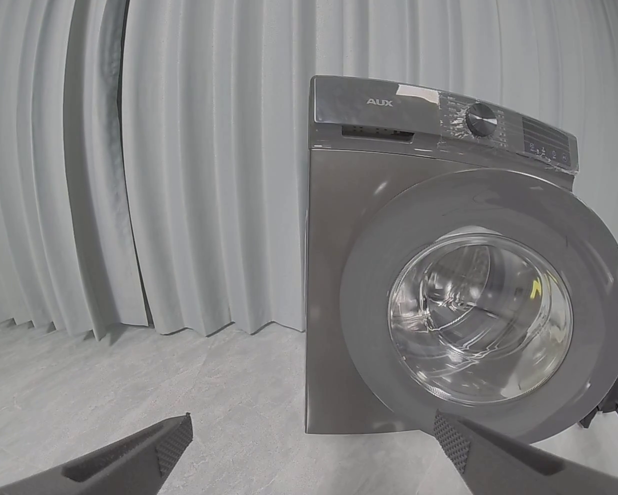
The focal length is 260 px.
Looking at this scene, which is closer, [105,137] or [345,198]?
[345,198]

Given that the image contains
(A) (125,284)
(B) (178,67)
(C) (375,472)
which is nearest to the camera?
(C) (375,472)

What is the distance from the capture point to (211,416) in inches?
26.02

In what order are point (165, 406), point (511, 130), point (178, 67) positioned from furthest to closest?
point (178, 67), point (165, 406), point (511, 130)

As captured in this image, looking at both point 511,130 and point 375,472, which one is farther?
point 375,472

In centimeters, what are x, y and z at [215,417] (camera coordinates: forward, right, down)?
(65.8, -28.6, 50.5)

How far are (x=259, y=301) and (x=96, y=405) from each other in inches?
29.37

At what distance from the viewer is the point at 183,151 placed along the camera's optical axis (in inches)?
34.13

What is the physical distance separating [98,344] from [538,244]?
162.2cm

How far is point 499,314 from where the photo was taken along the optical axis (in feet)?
1.66

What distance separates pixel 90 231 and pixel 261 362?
896 mm

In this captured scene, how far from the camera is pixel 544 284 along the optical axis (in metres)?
0.48

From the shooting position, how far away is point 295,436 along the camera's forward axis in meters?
0.61

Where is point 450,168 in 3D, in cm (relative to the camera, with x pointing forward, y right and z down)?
(42.0, 24.4, -14.3)

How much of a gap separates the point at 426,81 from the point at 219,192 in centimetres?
90.5

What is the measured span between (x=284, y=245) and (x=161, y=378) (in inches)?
27.02

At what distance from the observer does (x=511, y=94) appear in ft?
2.96

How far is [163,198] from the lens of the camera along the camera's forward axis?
0.95 metres

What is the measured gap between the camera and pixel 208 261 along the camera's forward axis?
39.94 inches

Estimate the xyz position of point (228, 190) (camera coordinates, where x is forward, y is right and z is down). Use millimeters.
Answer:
(945, -296, -215)

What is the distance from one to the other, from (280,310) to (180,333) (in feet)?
1.59

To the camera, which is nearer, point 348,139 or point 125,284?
point 348,139

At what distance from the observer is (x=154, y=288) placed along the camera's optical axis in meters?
0.99
